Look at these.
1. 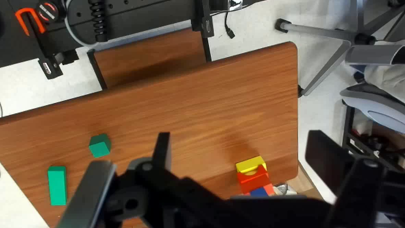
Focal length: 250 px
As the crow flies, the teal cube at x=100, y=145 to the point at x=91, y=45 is 17.5 cm.
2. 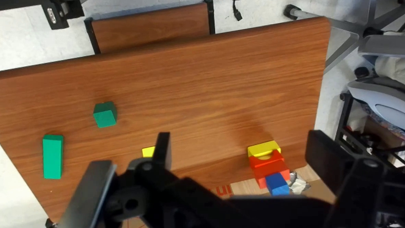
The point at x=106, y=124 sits 40.1 cm from the camera.
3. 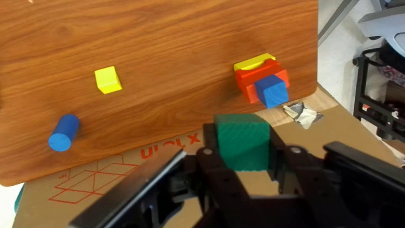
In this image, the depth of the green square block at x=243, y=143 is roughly 15.5 cm.
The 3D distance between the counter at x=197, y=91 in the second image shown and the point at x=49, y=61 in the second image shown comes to 94.2 cm.
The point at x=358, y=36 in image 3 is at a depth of 137.5 cm.
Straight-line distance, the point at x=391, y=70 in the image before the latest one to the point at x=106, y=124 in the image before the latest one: 84.2 cm.
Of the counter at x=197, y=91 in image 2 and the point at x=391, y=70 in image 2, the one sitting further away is the point at x=391, y=70 in image 2.
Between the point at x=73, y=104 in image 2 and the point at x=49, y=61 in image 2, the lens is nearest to the point at x=73, y=104 in image 2.
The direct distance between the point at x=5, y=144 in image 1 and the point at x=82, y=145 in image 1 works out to 12.9 cm.
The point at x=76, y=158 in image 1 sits 49.5 cm from the camera.
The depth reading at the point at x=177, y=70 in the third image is 41.5 cm.
